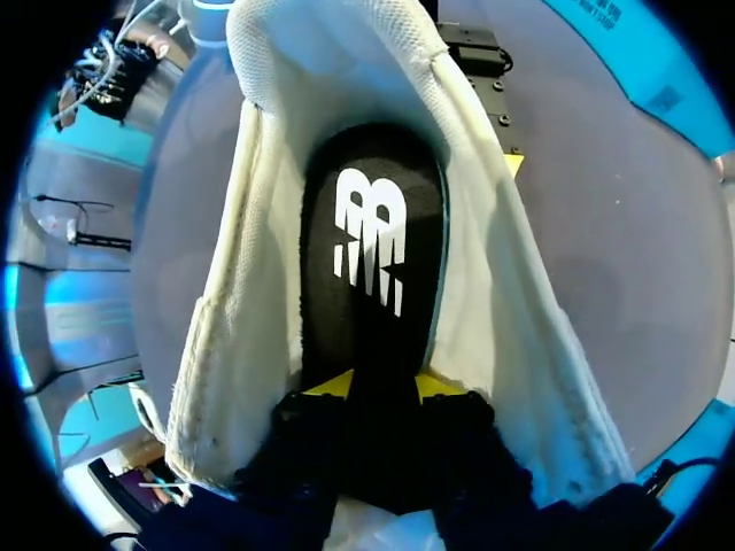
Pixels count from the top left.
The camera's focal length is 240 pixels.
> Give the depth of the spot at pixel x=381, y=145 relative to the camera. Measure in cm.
Approximately 9.2 cm.
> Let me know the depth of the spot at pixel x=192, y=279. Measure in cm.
Approximately 16.6 cm.
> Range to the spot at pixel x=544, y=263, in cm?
Approximately 11.6 cm.
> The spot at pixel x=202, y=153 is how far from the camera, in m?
Approximately 0.166 m.
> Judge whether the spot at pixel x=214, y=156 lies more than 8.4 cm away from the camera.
Yes.
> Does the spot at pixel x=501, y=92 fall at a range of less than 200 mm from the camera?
Yes.
